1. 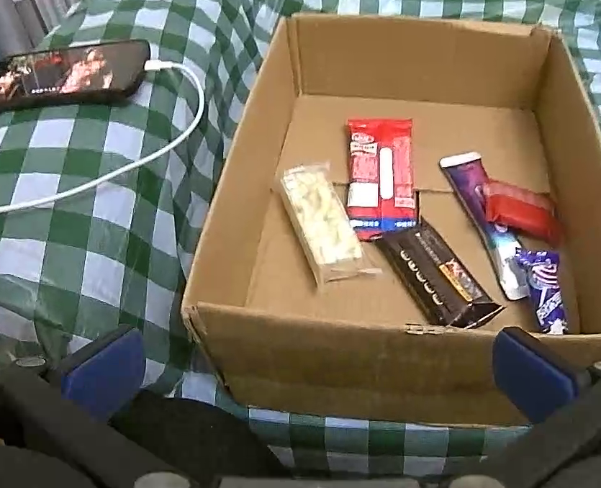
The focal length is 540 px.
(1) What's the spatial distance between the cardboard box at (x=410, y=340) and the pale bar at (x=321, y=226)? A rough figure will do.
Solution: 159 mm
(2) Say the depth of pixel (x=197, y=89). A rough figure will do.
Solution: 479 mm
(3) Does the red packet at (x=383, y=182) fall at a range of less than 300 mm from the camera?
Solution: No
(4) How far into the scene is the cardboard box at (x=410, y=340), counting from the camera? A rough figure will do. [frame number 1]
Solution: 285 mm
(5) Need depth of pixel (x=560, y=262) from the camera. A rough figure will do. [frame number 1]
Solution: 403 mm
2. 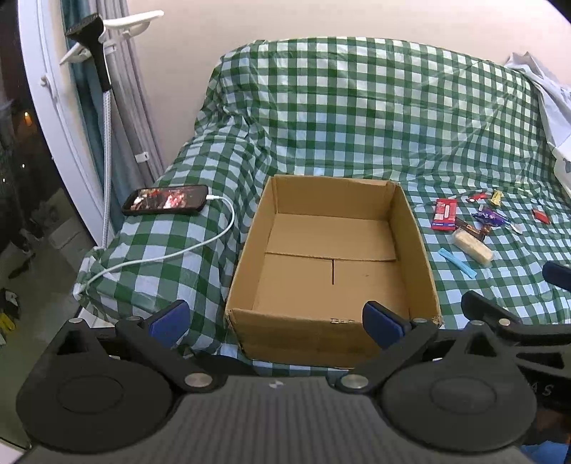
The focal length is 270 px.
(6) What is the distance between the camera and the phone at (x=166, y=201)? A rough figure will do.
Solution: 432 mm
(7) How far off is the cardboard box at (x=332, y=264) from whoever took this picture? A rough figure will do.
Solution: 488 mm
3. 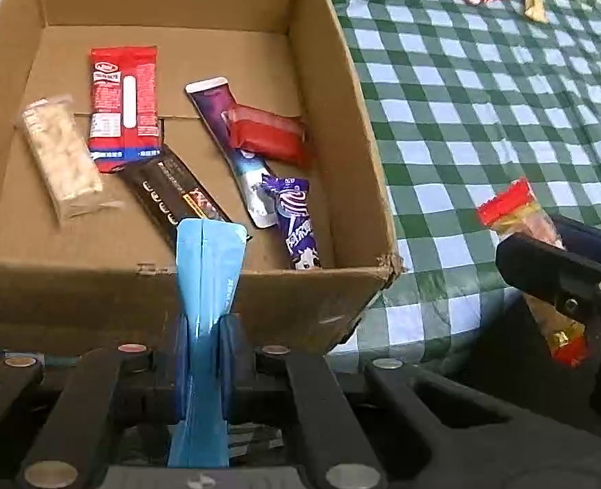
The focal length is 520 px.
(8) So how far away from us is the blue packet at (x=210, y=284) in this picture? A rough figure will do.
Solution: 152 mm
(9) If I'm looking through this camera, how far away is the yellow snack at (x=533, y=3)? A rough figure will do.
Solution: 669 mm
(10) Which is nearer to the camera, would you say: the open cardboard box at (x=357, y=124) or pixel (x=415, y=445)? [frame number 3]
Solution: Pixel (x=415, y=445)
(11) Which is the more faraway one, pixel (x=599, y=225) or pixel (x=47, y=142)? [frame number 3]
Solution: Pixel (x=599, y=225)
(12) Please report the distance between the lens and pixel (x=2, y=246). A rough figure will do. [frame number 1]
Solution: 304 mm
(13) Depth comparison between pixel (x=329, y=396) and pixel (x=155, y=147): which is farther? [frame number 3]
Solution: Pixel (x=155, y=147)
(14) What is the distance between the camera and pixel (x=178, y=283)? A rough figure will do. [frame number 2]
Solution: 342 mm
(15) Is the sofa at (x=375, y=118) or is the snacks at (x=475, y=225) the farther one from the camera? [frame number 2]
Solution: The sofa
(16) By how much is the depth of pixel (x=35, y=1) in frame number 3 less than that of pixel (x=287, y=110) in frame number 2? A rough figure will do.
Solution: 316 mm
